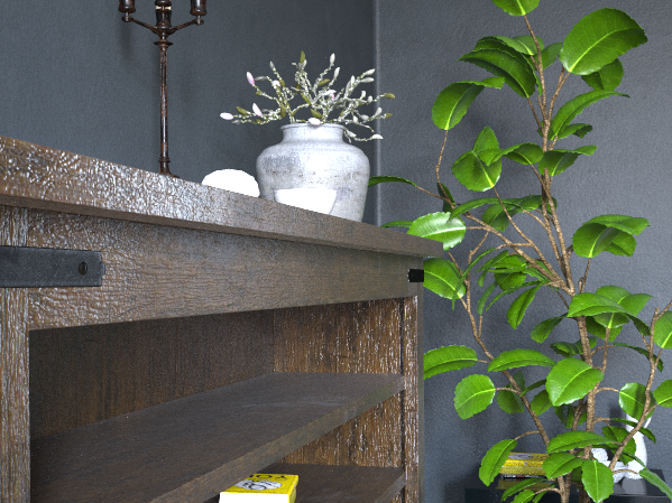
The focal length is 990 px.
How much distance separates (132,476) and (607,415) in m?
2.80

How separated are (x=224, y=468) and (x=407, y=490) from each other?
1.21m

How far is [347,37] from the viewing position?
11.5 feet

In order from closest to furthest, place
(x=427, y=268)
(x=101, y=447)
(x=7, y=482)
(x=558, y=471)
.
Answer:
(x=7, y=482), (x=101, y=447), (x=558, y=471), (x=427, y=268)

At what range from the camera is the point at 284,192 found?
1.78m

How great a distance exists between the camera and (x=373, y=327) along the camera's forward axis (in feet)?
8.06

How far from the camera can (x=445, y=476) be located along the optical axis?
379cm

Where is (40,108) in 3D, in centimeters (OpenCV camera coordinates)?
(-46, -22, 158)

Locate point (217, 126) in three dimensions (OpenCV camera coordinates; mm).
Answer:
(-272, -287, 2296)

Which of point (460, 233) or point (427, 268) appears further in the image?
point (427, 268)

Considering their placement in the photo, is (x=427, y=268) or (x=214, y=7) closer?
(x=214, y=7)

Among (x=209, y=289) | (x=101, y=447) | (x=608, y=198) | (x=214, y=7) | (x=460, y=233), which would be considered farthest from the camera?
(x=608, y=198)

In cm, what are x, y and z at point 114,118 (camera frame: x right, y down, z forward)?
(-40, -24, 182)

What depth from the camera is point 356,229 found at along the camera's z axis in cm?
159

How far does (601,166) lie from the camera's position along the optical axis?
3677 mm

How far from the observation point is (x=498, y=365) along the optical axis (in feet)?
8.81

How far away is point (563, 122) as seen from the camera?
103 inches

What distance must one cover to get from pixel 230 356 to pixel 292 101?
92 cm

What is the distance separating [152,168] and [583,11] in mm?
2289

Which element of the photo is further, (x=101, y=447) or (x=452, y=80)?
(x=452, y=80)

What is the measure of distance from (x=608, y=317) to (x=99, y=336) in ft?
4.82

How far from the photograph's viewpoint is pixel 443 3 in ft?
12.6

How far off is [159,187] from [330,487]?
144 centimetres
